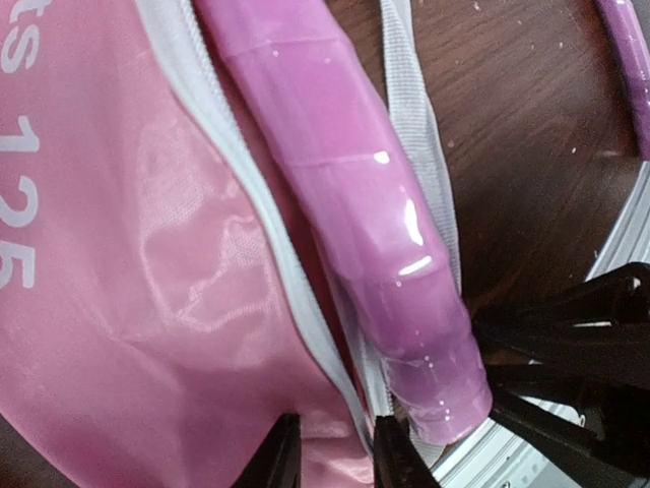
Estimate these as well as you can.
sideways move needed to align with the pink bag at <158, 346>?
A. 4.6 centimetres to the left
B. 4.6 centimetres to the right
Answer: A.
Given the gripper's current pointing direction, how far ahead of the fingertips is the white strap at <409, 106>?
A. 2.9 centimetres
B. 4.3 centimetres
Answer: B.
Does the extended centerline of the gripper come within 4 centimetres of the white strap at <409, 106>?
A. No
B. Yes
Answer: A.
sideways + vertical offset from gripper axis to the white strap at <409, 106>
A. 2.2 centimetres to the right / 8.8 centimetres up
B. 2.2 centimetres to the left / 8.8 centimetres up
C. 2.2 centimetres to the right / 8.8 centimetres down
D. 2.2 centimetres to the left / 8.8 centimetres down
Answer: A.
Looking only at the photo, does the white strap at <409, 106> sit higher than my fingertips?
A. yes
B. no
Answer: A.
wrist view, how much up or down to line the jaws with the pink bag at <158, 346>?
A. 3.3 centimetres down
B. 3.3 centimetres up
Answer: B.
